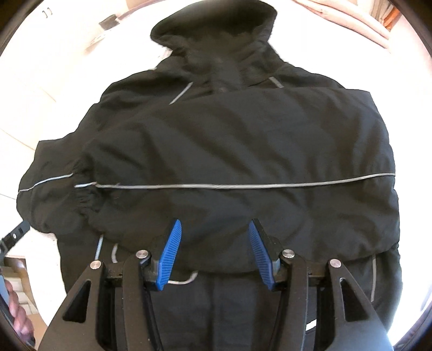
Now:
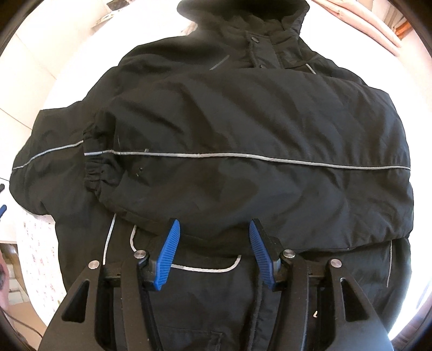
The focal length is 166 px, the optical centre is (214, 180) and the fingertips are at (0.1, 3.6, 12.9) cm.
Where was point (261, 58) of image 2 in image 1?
[222, 80]
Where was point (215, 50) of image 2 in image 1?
[179, 79]
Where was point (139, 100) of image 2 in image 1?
[110, 142]
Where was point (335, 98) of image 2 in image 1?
[298, 111]
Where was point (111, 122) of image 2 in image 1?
[91, 161]
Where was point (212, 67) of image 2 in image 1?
[174, 98]
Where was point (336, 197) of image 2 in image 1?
[296, 217]
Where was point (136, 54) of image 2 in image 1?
[112, 91]
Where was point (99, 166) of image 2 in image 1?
[86, 196]
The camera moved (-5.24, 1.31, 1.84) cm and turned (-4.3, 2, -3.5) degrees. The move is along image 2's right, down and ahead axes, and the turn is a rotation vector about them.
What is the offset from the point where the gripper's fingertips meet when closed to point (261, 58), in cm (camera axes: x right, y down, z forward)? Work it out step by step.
Match in image 1: (222, 80)
Lens distortion: too large to triangulate
Depth by eye ≈ 18.1 cm
Right of the camera ≈ 6.7 cm
Down from the camera ≈ -17.4 cm
From the fingertips = (right, down, depth) - fingertips = (6.7, -17.4, 18.1) - (0.1, 3.6, 12.9) = (6.6, -21.0, 5.2) cm
Between the fingers? no
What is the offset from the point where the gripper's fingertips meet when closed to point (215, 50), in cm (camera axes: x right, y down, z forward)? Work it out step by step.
Match in image 1: (179, 79)
Lens distortion: too large to triangulate
Depth by eye ≈ 18.3 cm
Right of the camera ≈ 0.1 cm
Down from the camera ≈ -18.7 cm
From the fingertips = (right, down, depth) - fingertips = (0.1, -18.7, 18.3) - (0.1, 3.6, 12.9) = (0.0, -22.3, 5.4) cm
Between the fingers? no
